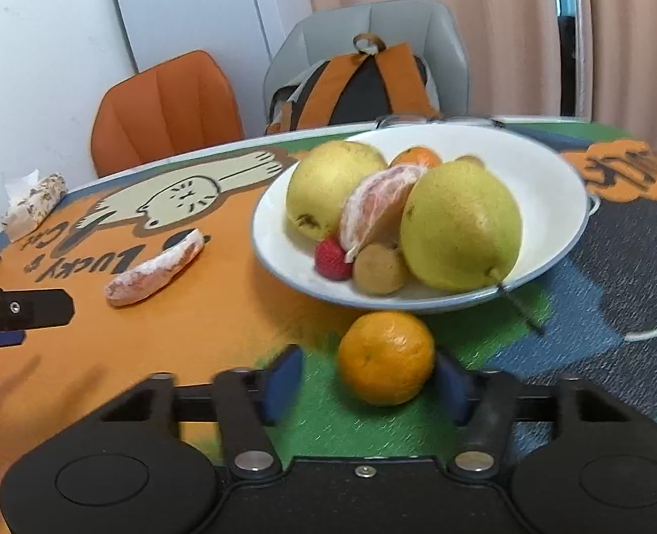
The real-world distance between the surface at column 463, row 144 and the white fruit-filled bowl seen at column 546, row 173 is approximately 7.6 centimeters.
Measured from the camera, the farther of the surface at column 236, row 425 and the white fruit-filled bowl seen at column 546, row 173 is the white fruit-filled bowl seen at column 546, row 173.
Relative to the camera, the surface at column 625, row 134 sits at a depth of 30.2 centimeters.
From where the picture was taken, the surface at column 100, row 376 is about 20.8 centimeters away.
